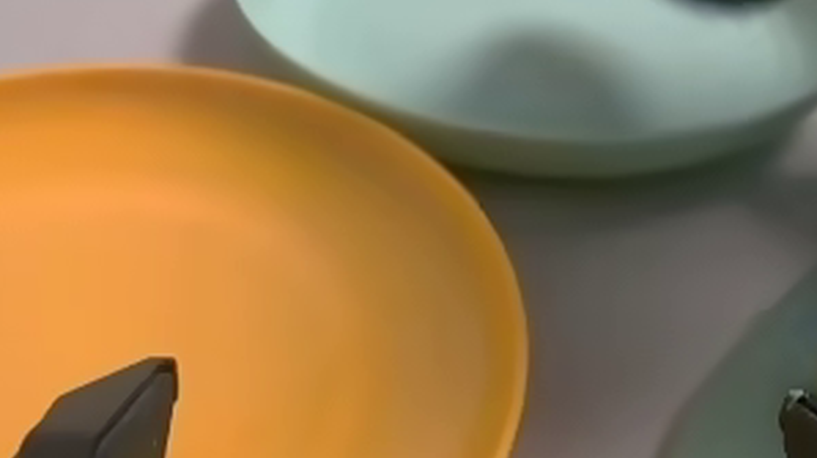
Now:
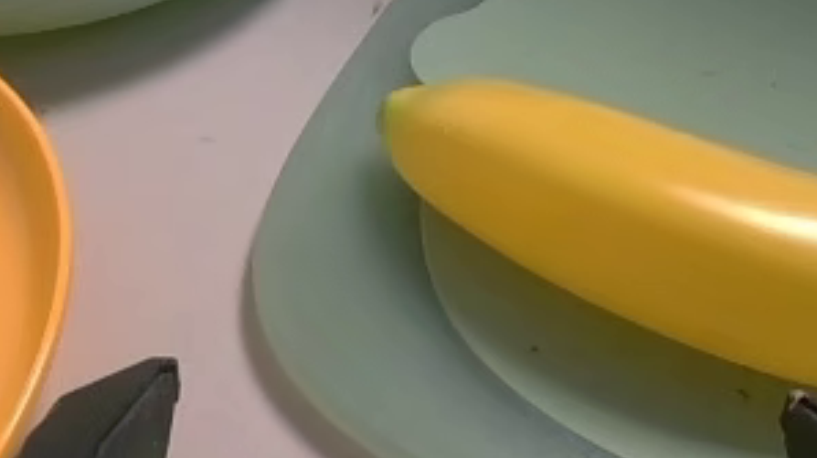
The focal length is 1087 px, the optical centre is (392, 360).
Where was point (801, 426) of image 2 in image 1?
on the gripper
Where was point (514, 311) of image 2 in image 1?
out of view
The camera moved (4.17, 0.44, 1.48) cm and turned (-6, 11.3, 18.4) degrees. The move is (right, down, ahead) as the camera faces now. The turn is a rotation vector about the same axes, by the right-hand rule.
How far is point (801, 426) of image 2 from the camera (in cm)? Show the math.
Match in image 1: it moves with the camera, so can't triangulate
Depth: about 12.0 cm
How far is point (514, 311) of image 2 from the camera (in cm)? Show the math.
Match in image 1: out of view, so can't triangulate
Depth: about 20.3 cm
